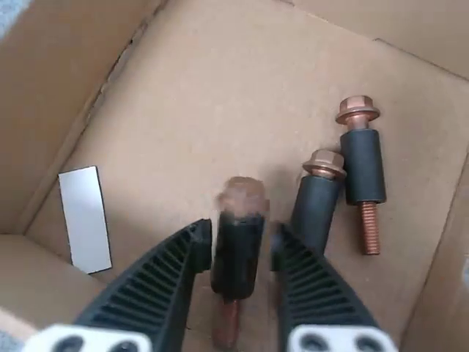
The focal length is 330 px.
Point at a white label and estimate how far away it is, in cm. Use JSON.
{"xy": [84, 218], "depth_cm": 15.7}
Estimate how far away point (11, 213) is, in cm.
14.2
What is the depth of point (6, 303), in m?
0.092
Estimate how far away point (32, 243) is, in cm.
15.2
